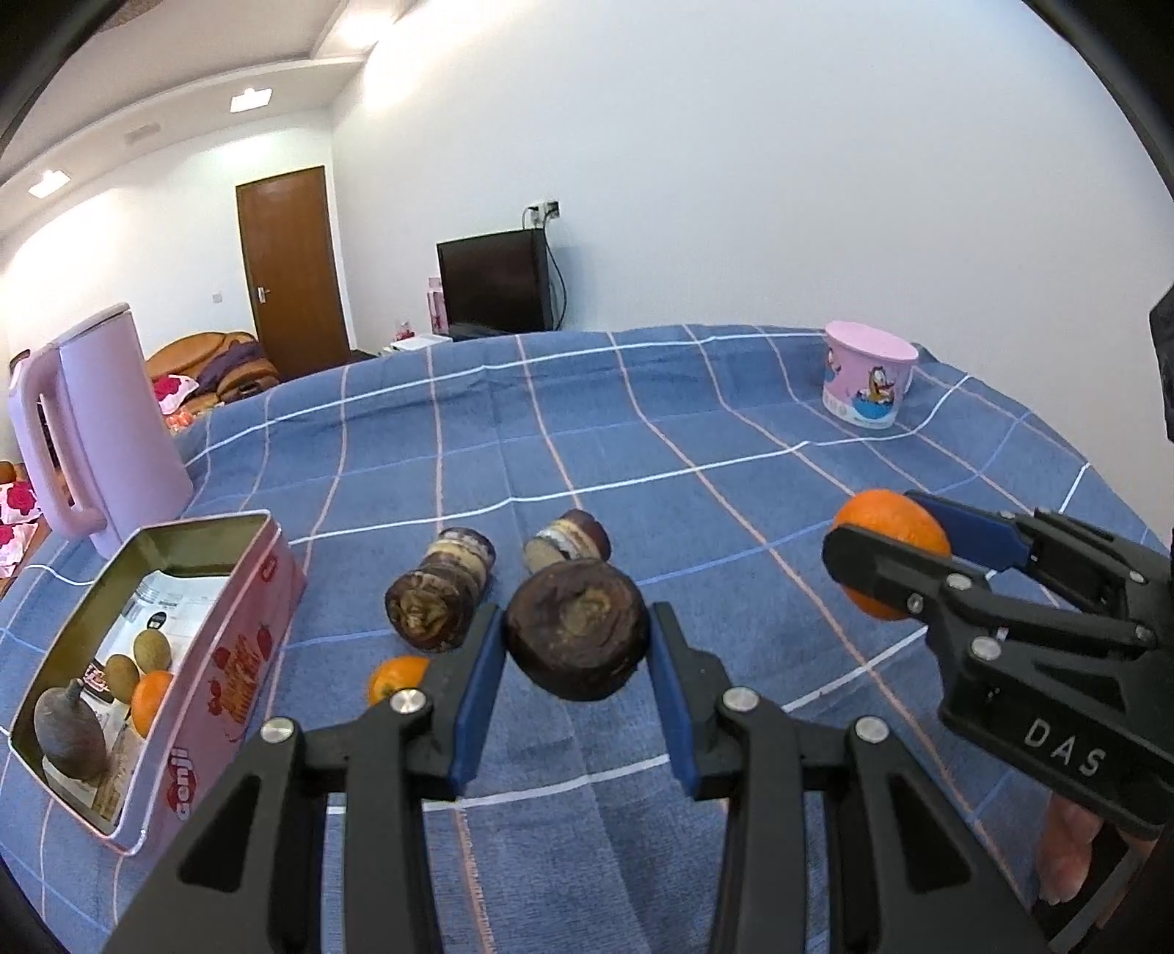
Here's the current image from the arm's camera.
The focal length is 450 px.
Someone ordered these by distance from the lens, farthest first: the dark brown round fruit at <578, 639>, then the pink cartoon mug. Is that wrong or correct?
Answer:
wrong
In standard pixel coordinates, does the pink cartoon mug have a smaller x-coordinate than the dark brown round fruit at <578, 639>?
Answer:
no
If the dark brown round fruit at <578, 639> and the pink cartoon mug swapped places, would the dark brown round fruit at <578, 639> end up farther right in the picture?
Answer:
yes
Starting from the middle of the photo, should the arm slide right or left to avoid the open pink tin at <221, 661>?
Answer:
right
